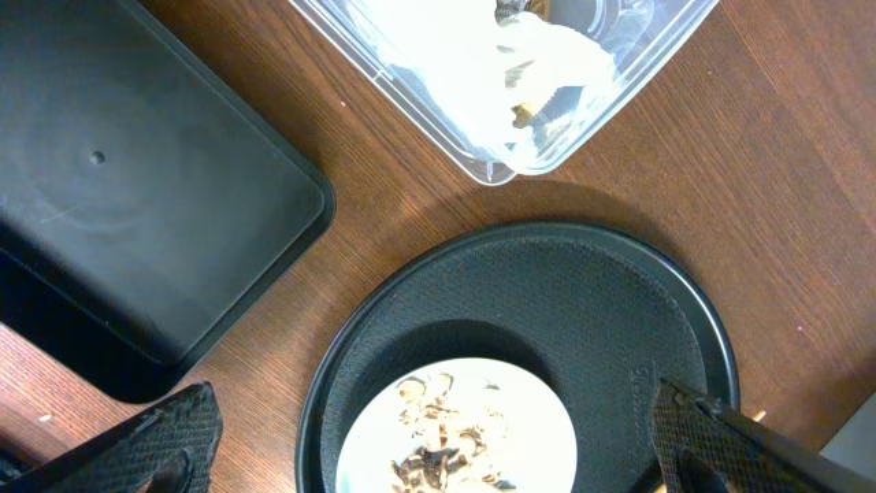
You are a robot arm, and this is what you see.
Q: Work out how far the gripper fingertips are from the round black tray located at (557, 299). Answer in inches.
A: 10.7 inches.
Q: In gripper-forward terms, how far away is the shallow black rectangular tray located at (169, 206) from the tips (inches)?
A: 8.0 inches in the pointing direction.
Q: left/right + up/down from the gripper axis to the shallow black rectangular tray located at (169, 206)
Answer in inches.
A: Go 7.0 inches left and 1.2 inches down.
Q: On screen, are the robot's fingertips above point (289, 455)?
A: Yes.
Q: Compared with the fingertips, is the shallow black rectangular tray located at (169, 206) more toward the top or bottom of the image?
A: The shallow black rectangular tray located at (169, 206) is closer to the top edge than the fingertips.
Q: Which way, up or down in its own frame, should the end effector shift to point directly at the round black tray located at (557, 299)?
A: It's down in the gripper's frame.
